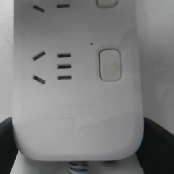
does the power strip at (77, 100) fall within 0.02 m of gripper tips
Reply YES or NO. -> NO
